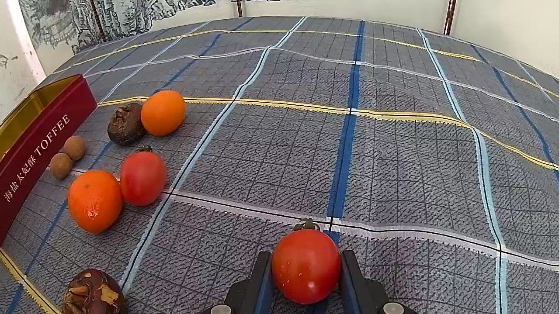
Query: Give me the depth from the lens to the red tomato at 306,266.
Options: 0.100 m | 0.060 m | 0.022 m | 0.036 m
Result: 0.100 m
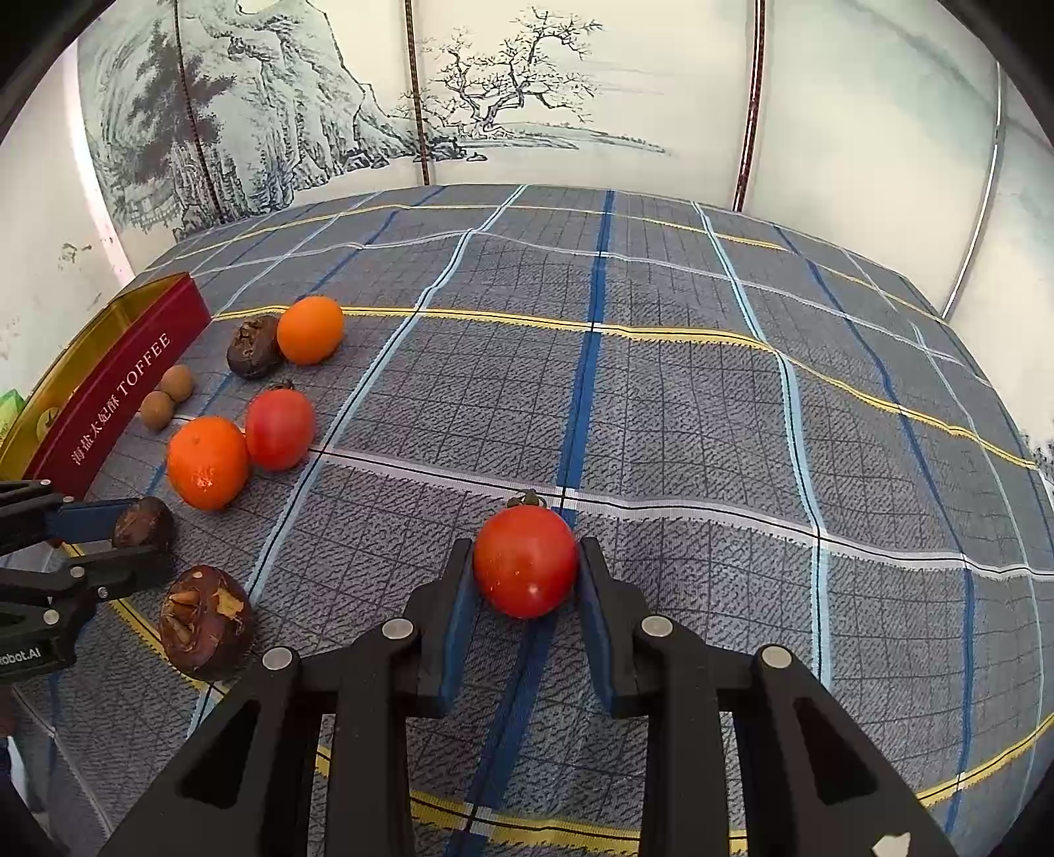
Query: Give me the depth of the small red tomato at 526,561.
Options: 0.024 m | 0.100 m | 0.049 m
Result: 0.100 m
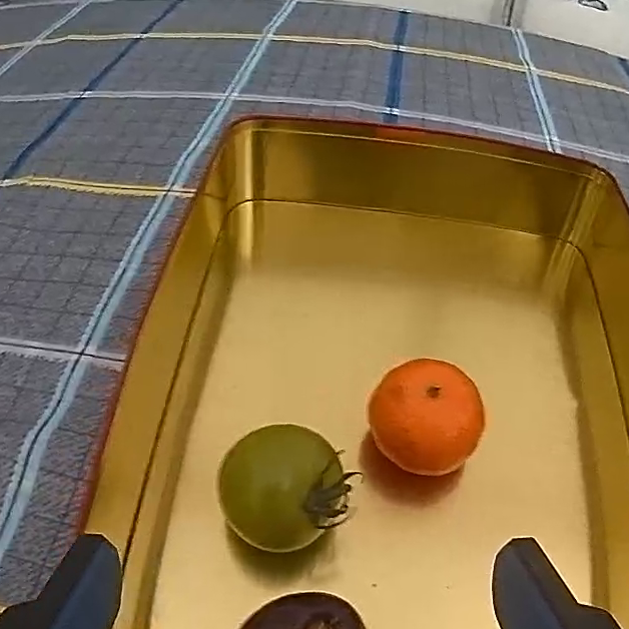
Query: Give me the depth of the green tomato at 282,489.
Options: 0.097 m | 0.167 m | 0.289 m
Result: 0.167 m
